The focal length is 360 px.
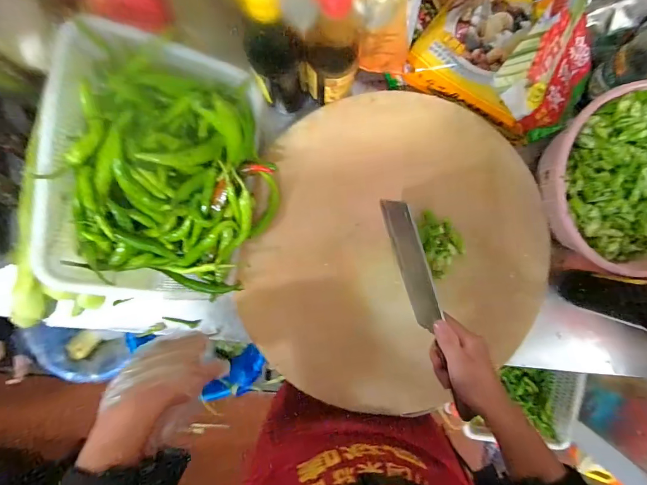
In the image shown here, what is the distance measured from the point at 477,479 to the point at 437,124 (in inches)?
18.23

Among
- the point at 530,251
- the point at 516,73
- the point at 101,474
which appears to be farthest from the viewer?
the point at 530,251

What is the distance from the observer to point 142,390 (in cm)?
37.2

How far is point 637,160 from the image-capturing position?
1.442 ft

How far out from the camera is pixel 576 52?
0.472 meters

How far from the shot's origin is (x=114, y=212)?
464mm

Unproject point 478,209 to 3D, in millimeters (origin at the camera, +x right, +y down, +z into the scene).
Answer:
(233, -49, 521)

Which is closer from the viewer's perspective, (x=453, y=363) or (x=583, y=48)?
(x=453, y=363)

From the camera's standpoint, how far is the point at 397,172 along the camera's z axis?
0.534 m

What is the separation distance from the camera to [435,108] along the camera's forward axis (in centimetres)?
49.7

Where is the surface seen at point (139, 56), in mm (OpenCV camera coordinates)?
(-217, -222, 463)

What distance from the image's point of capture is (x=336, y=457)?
17.64 inches

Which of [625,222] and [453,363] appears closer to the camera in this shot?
[453,363]

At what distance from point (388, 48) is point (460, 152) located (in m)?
0.178

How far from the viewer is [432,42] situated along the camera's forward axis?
1.659 ft

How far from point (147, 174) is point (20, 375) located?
0.894 m

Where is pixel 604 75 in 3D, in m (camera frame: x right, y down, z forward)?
(0.402, -0.237, 0.488)

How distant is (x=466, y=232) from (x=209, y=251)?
1.217 feet

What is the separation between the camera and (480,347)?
406mm

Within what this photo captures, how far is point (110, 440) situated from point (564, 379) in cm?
117.5

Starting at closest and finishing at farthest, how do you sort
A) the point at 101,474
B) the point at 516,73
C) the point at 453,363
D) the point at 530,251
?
1. the point at 101,474
2. the point at 453,363
3. the point at 516,73
4. the point at 530,251

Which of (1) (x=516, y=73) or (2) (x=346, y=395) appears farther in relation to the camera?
(2) (x=346, y=395)

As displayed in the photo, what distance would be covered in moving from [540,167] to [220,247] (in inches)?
19.14
